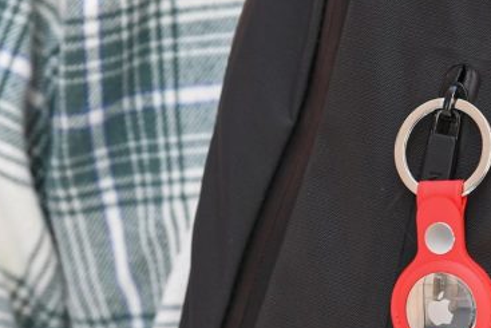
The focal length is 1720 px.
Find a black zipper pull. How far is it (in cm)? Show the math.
Position in the image: (448, 125)
Edge pixels: (434, 178), (464, 64)
Span in pixels = sqrt((464 - 434)**2 + (178 - 64)**2) = 118 px
Real span ~ 4.5 cm
Depth = focal length * real span / span in pixels = 1720 * 4.5 / 118 = 65.6 cm
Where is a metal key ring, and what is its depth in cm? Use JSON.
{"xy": [428, 111], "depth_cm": 66.1}
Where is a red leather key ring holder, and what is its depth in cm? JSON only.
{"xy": [443, 263], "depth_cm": 65.1}
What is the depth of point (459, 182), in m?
0.652
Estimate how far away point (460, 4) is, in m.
0.663
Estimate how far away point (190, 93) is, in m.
0.812
